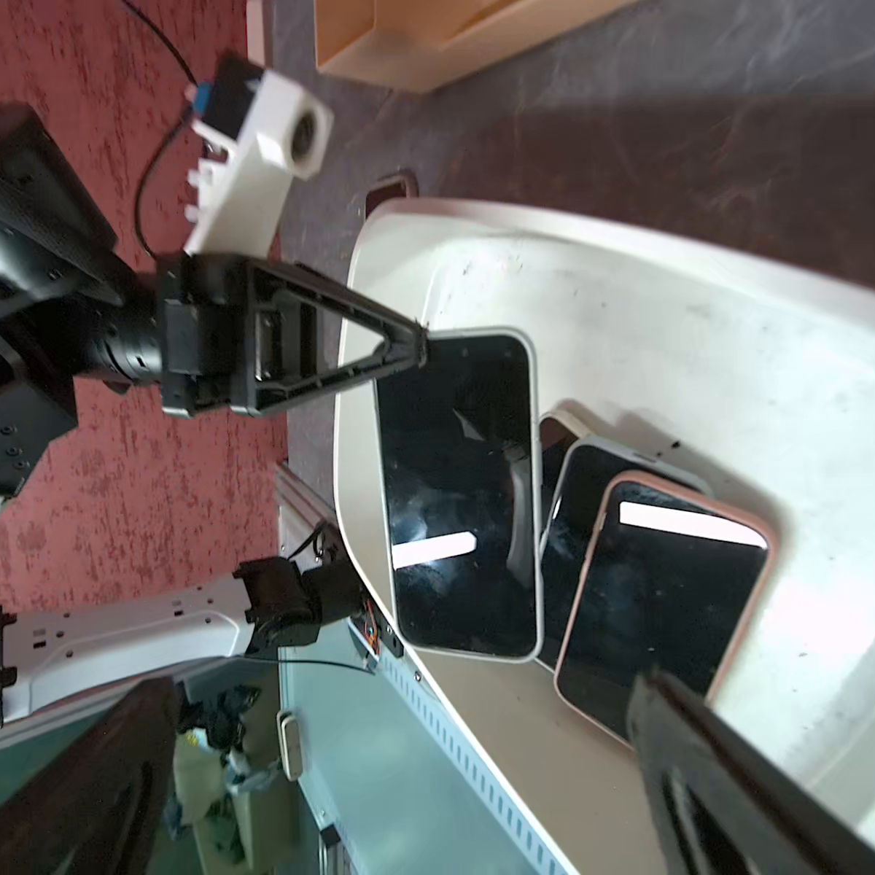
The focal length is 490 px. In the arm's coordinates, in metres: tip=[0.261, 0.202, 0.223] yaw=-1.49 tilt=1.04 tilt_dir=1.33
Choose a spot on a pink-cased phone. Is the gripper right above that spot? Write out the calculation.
Pink-cased phone: pixel (668, 600)
Spot straight below the gripper: (833, 510)
Offset right in the image: about -0.053 m
Offset up in the image: about -0.057 m
Image right, in the arm's axes = (cos(yaw), sin(yaw)) = (cos(-1.49), sin(-1.49)) = (0.081, -0.997)
Image up, in the arm's axes = (-sin(yaw), cos(yaw)) = (0.997, 0.081)
Move = offset right * image right + offset up * image up = -0.053 * (0.081, -0.997) + (-0.057) * (0.997, 0.081) = (-0.061, 0.048) m
Goal = tip + move = (0.261, 0.202) + (-0.061, 0.048) = (0.200, 0.250) m
Distance to move = sqrt((-0.061)^2 + 0.048^2) = 0.078 m
Lined up (within 0.02 m)? 0.078 >= 0.02, so no
